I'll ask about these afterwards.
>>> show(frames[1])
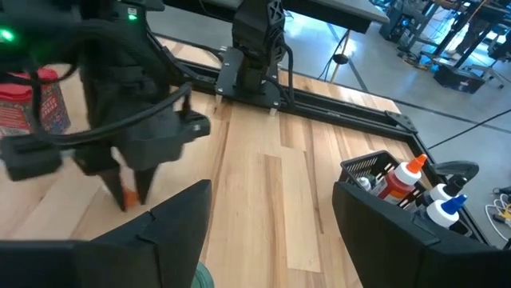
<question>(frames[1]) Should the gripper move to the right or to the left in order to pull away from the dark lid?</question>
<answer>left</answer>
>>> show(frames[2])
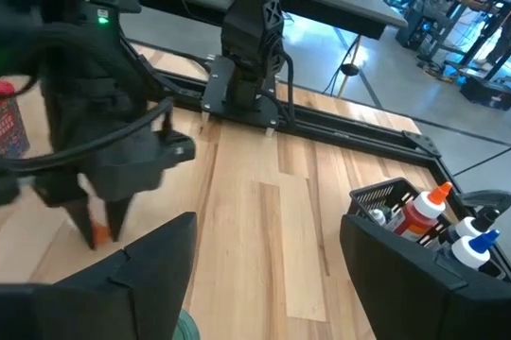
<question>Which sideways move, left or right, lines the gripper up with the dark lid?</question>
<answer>right</answer>
